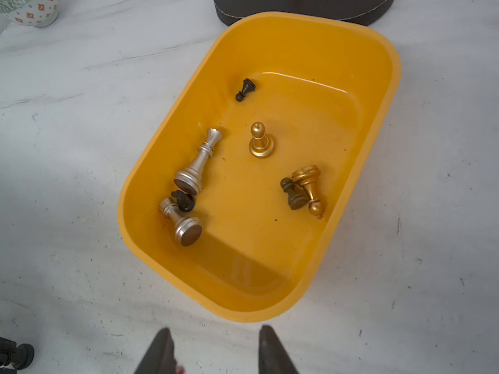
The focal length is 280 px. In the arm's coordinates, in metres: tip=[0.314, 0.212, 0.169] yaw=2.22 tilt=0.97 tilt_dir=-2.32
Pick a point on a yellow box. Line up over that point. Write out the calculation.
Yellow box: pixel (261, 310)
Spot straight below the gripper: (259, 343)
Offset right in the image ≈ 0.009 m
Offset up in the image ≈ 0.017 m
Image right, in the arm's axes = (cos(yaw), sin(yaw)) = (cos(2.22), sin(2.22)) = (-0.605, 0.797)
Image up, in the arm's axes = (-sin(yaw), cos(yaw)) = (-0.797, -0.605)
Move = offset right × image right + offset up × image up = 0.009 × (-0.605, 0.797) + 0.017 × (-0.797, -0.605) = (-0.019, -0.003) m
Target = tip + move = (0.314, 0.212) + (-0.019, -0.003) = (0.295, 0.209) m
Length of the move = √((-0.019)² + (-0.003)²) = 0.019 m
Lined up before moving (within 0.02 m)? 0.019 < 0.02, so yes
